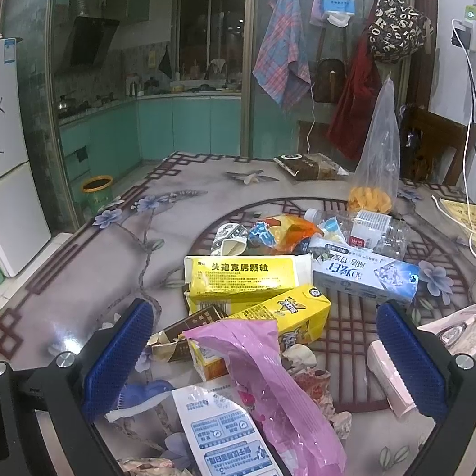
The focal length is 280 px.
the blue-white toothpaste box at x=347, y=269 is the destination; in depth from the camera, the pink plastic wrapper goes farther
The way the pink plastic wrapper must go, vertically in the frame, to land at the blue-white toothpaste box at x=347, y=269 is up.
